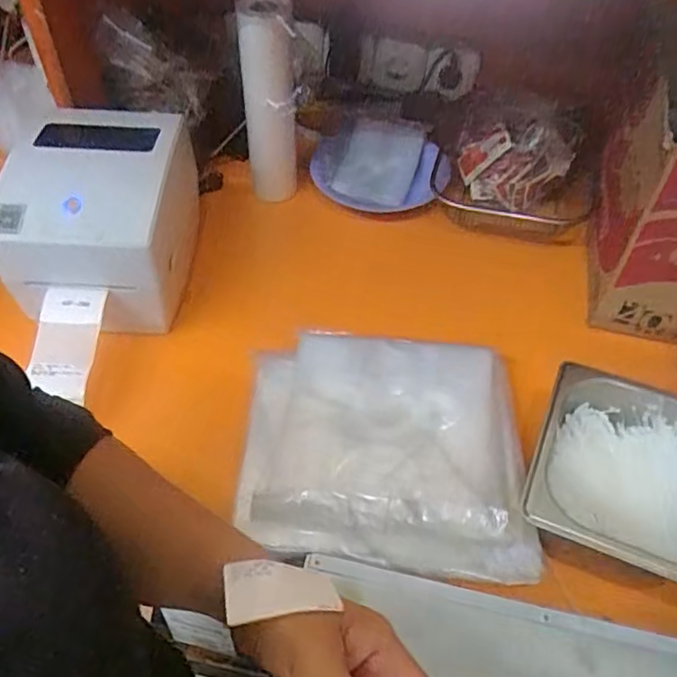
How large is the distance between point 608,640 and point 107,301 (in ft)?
1.861

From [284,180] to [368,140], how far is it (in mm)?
135

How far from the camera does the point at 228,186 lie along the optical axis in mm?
939

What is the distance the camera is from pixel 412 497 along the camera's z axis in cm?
53.0

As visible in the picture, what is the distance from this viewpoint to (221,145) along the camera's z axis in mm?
888

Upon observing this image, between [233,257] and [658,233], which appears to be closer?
[658,233]

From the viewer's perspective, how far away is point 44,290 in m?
0.633

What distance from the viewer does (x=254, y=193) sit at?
931 millimetres

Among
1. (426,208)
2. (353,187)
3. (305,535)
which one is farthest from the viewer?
(353,187)

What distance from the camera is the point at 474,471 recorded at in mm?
542

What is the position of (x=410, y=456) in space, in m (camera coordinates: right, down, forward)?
(0.065, 0.107, 0.553)

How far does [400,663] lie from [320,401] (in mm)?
316

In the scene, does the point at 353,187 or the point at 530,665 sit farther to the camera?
the point at 353,187

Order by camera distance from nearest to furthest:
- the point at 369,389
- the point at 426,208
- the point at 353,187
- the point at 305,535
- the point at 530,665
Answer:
the point at 530,665 < the point at 305,535 < the point at 369,389 < the point at 426,208 < the point at 353,187

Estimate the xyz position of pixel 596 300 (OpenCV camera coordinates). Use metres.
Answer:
(0.286, -0.042, 0.688)

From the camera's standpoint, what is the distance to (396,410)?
0.584m

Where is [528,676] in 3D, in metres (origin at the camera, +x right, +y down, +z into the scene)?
(0.148, 0.263, 0.472)

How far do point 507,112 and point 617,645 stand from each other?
2.220ft

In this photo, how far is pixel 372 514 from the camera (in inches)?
20.80

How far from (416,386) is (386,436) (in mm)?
64

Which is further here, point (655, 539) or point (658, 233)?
point (658, 233)

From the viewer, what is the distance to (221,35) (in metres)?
0.741

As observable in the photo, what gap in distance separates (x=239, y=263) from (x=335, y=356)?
46.2 cm
